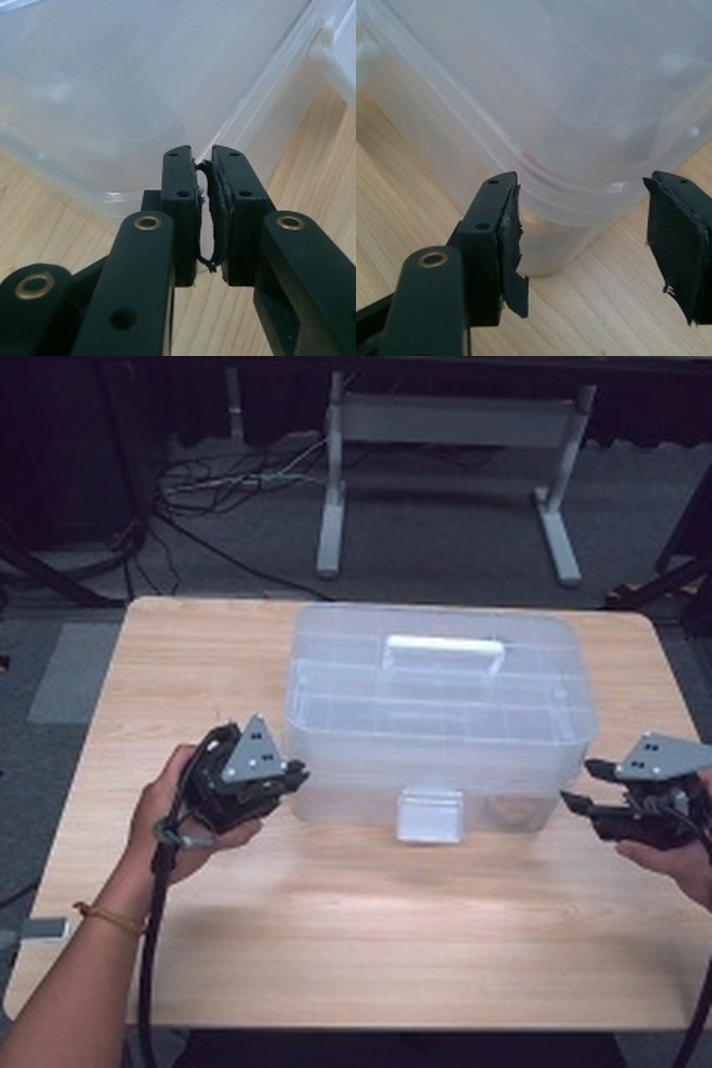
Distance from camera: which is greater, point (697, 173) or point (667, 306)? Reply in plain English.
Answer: Point (697, 173) is the farther one.
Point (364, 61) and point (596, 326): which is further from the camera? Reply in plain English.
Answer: That would be point (596, 326).
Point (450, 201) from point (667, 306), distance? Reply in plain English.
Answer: Estimated: 5.8 inches.
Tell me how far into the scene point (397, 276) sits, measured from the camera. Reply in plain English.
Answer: Roughly 7.4 inches.
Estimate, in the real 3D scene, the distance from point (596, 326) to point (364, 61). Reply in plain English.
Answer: Straight line: 7.0 inches.
